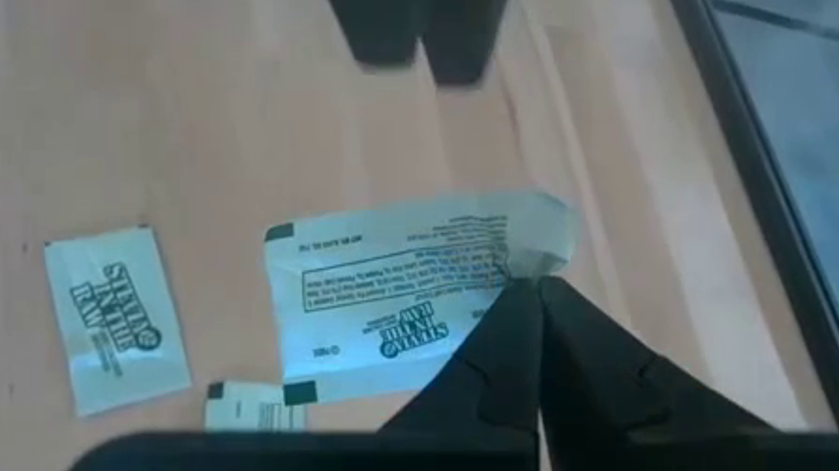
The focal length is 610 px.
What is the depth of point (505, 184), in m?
0.324
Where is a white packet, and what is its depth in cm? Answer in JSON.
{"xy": [117, 318], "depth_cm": 21.1}
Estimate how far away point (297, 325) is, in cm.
10.6
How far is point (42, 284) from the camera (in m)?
0.205
